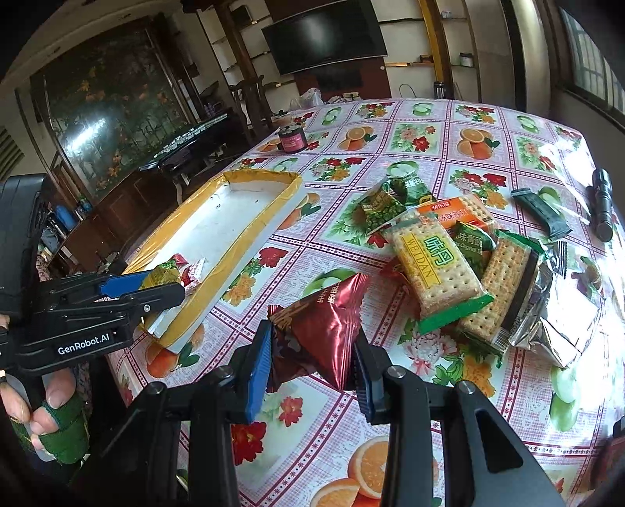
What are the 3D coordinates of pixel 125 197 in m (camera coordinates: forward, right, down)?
(2.125, -2.155, -0.775)

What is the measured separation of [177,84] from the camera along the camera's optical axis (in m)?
2.224

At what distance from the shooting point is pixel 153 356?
0.217 metres

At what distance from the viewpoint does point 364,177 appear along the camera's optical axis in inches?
13.40

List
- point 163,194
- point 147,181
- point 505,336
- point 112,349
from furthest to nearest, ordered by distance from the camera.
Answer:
point 163,194, point 147,181, point 505,336, point 112,349

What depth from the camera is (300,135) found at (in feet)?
1.544

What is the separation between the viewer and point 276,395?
0.554 ft

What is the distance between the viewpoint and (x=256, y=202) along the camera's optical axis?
1.254 ft

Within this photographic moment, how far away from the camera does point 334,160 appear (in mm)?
411

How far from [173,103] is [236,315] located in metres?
3.518

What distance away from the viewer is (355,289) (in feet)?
0.364

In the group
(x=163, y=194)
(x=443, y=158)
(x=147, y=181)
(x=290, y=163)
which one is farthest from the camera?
(x=163, y=194)

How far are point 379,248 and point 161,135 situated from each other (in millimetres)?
3343

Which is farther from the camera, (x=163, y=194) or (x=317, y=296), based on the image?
(x=163, y=194)

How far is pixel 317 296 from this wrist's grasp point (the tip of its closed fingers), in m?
0.030

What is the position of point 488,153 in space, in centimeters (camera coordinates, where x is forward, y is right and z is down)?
(28.1, 29.1, -18.1)

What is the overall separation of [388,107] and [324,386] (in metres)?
0.561

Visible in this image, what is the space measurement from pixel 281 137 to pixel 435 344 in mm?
493

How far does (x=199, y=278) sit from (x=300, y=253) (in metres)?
0.133

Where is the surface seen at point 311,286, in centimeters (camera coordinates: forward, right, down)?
(23.3, 0.1, 2.2)

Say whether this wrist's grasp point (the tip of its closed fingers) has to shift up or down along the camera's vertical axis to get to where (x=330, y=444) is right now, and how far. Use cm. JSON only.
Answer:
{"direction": "down", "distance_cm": 9.0}

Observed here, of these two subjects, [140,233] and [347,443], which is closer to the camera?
[347,443]

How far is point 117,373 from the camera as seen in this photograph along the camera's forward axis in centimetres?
21.0

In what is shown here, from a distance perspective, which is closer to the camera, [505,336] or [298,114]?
[505,336]

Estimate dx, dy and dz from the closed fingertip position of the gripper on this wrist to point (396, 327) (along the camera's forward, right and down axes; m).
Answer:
(0.052, 0.069, 0.015)

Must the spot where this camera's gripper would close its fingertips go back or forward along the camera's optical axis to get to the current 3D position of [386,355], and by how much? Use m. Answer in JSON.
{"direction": "back", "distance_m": 0.040}

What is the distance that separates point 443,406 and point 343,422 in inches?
4.08
